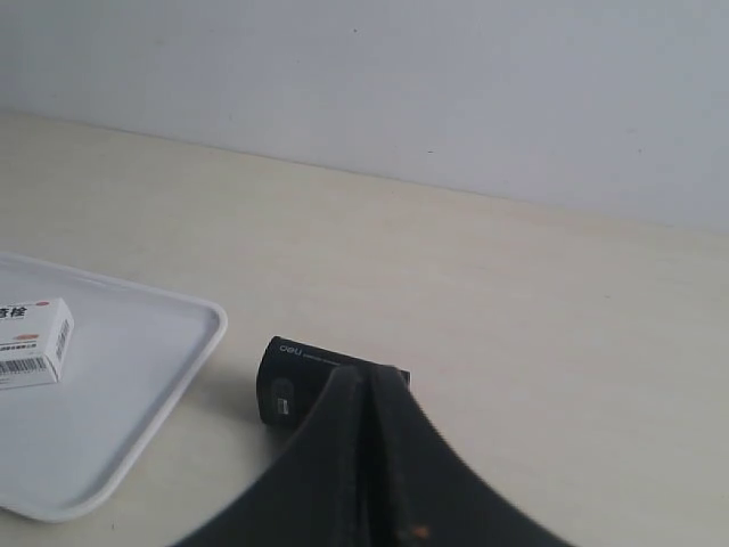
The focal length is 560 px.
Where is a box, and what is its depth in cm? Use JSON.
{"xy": [37, 327], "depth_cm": 40.8}
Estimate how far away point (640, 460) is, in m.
0.378
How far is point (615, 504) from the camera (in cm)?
35.3
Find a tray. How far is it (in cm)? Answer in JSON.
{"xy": [74, 433], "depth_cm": 37.6}
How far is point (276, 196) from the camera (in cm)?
62.3
